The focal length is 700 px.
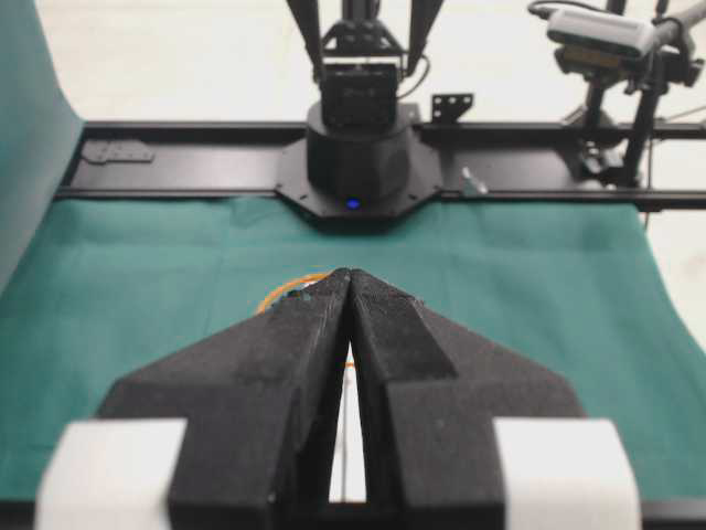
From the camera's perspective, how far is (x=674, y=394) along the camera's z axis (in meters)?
0.607

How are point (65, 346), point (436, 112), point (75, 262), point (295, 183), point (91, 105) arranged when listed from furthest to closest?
1. point (91, 105)
2. point (436, 112)
3. point (295, 183)
4. point (75, 262)
5. point (65, 346)

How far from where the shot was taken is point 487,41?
2.648 metres

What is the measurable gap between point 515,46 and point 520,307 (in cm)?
214.8

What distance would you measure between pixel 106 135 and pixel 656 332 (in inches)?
28.16

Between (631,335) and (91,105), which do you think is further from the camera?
(91,105)

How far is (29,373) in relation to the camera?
629 mm

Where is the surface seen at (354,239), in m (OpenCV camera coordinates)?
(0.014, -0.023, 0.769)

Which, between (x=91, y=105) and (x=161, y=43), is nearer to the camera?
(x=91, y=105)

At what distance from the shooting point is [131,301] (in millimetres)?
699

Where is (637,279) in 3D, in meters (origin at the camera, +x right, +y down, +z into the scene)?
(0.302, 0.020, 0.718)

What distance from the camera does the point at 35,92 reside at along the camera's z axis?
843 mm

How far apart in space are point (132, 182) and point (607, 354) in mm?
576

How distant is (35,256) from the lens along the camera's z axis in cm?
75.1

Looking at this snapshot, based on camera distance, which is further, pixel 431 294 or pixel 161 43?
pixel 161 43

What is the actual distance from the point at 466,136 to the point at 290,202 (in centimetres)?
27.4

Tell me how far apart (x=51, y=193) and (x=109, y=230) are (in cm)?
10.1

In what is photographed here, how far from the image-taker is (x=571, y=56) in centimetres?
58.5

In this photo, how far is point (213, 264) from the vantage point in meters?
0.739

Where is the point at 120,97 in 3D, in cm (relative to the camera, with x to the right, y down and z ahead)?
(-76.7, -56.3, 243.4)

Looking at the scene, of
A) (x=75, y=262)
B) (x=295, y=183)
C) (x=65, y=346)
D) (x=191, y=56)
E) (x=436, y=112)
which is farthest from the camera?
(x=191, y=56)

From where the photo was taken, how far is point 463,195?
812 mm

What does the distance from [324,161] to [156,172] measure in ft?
0.772
